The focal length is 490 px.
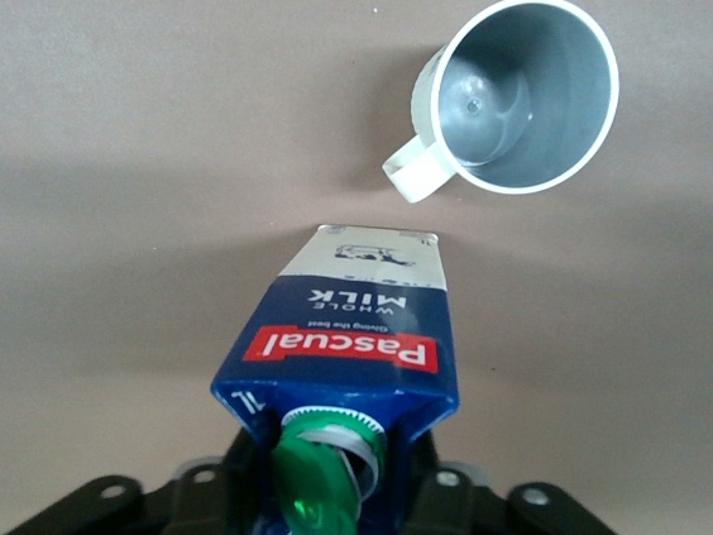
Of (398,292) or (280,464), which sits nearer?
(280,464)

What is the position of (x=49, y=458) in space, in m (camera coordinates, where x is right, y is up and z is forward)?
(-0.225, -0.140, 0.361)

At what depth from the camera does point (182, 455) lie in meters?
0.36

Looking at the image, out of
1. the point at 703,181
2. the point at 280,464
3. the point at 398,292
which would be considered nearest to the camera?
the point at 280,464

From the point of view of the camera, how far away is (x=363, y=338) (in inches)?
5.82

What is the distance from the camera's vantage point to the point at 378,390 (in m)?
0.12

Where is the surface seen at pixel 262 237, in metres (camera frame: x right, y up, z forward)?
(-0.061, 0.020, 0.319)

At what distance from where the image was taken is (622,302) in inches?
13.16

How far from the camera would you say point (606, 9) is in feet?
0.94

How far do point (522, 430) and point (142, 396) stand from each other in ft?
0.91

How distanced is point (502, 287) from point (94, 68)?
28.8 cm

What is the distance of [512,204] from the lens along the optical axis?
1.033 feet

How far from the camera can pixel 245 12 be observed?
28.3 centimetres

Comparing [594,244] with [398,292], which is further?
[594,244]

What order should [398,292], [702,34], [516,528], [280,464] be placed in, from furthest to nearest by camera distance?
1. [702,34]
2. [398,292]
3. [280,464]
4. [516,528]

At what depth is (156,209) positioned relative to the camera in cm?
31.3

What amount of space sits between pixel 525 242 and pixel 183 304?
0.758ft

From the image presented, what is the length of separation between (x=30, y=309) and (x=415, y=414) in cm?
30.9

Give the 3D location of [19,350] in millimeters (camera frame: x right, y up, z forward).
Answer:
(-230, -57, 338)

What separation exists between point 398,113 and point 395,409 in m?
0.22

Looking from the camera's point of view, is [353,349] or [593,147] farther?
[593,147]

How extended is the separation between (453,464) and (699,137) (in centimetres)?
29.8

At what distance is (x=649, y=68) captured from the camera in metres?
0.29
